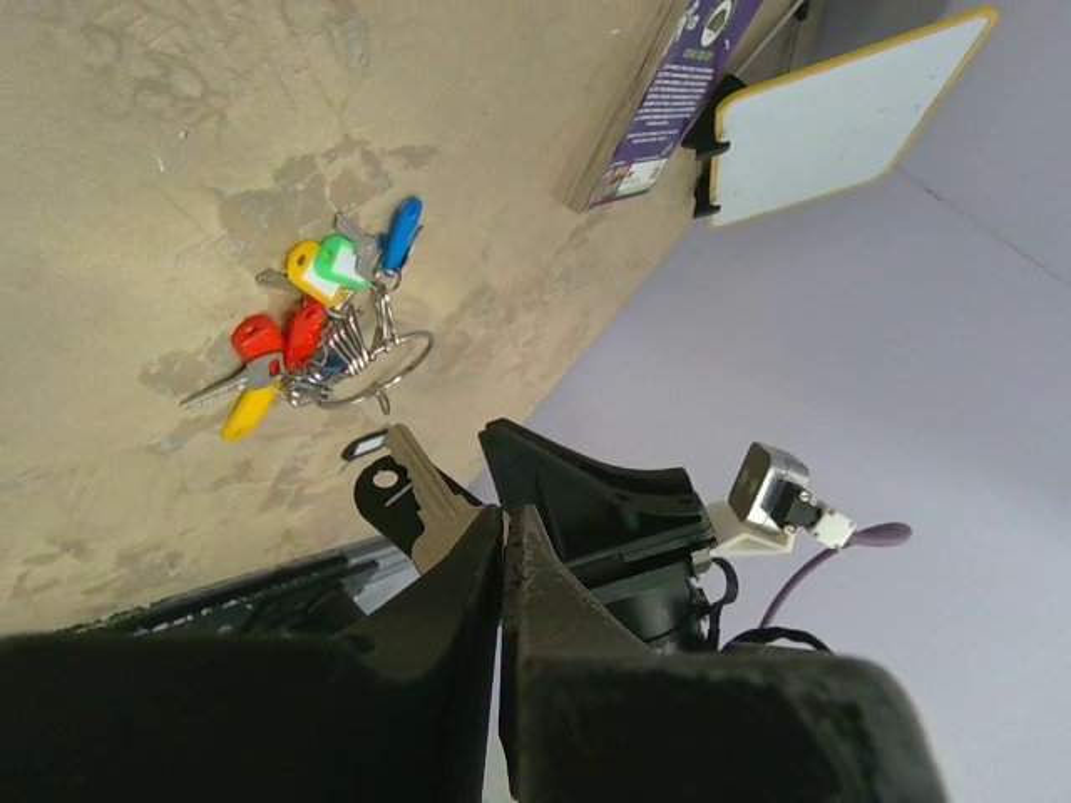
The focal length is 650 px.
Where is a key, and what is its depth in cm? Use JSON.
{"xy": [261, 372], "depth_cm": 33.7}
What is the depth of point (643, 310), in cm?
86.7
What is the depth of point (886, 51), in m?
0.494
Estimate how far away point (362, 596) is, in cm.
79.5
